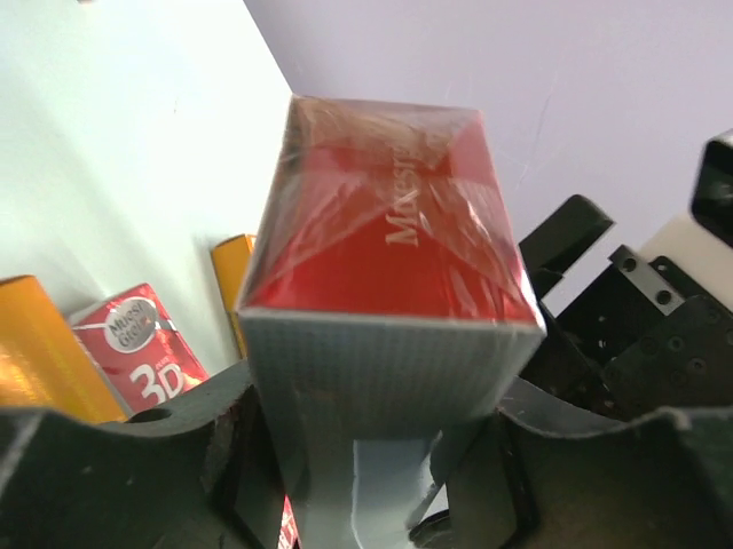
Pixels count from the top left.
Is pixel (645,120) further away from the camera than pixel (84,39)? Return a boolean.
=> true
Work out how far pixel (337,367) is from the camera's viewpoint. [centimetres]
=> 6.6
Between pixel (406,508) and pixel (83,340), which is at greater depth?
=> pixel (83,340)
